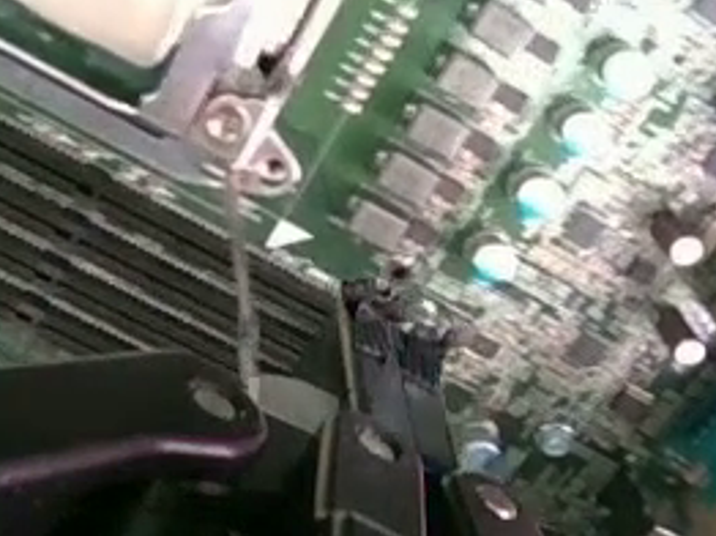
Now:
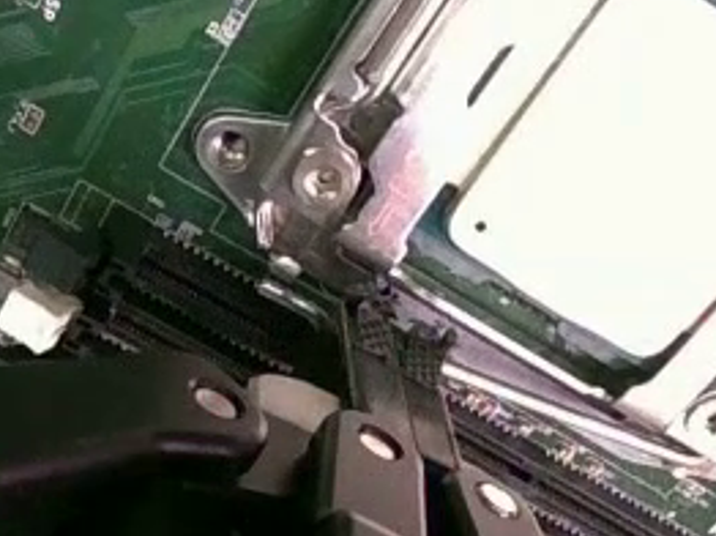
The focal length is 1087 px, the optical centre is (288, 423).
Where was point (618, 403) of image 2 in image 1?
[144, 116]
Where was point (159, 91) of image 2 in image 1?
out of view
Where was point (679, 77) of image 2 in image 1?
out of view
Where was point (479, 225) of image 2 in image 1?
out of view
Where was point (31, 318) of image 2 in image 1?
out of view
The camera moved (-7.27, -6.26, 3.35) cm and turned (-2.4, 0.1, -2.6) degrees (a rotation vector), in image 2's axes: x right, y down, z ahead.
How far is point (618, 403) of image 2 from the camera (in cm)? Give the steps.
Same point in image 1: (144, 116)
Lens distortion: small
Without the rotation = (144, 116) rotated by (2.4, -0.1, 2.6) degrees = (155, 60)
Parallax in x = 155 − 618 = -463 px
Pixels from centre = 155 − 288 = -133 px
Depth = (focal length × move right − pixels from centre × move ahead) / parallax = (1087 × (-7.27) − (-133) × 3.35) / (-463) = (-7902.49 − (-445.55)) / (-463) = -7456.94 / (-463) = 16.1 cm
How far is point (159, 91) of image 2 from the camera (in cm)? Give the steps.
Same point in image 1: out of view, so can't triangulate
Estimated depth ≈ 14.5 cm
